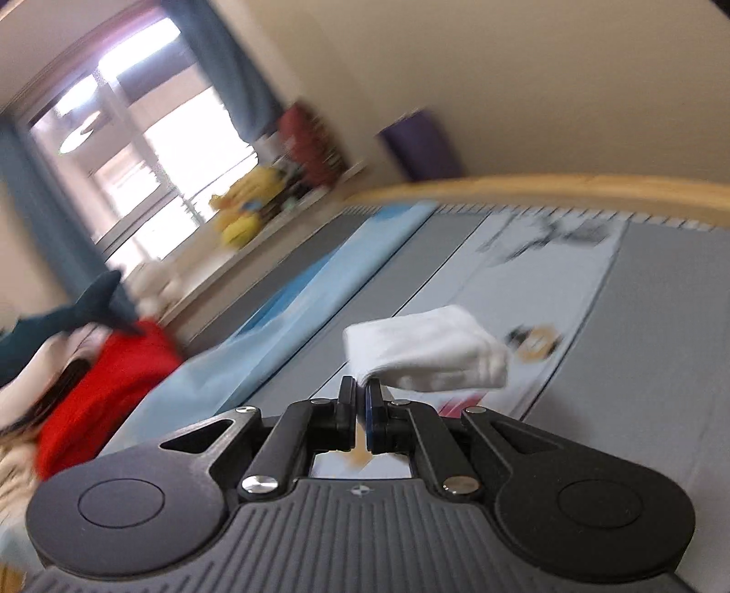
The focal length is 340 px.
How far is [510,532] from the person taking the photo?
0.042 metres

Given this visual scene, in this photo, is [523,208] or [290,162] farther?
[290,162]

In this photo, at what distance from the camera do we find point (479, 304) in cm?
50.0

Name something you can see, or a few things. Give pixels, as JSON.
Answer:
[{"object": "white garment", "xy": [429, 351]}]

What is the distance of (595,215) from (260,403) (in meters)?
0.709

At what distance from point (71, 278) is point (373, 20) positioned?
6.087ft

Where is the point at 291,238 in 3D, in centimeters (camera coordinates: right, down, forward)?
(-27.6, -25.9, 129.3)

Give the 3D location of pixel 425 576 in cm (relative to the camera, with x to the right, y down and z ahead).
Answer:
(0.9, 3.8, 3.6)

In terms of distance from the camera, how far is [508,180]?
66.4cm

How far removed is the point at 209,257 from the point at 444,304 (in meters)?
1.322

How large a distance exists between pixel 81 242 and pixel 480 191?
1927 millimetres

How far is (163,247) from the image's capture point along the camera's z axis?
1.867m

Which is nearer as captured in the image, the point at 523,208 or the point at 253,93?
the point at 523,208

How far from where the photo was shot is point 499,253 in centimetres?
56.6

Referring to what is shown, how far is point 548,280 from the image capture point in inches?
17.62

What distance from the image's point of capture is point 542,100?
74.0cm

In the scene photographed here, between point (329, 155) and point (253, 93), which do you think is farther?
point (253, 93)

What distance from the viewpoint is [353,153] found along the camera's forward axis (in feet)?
4.346
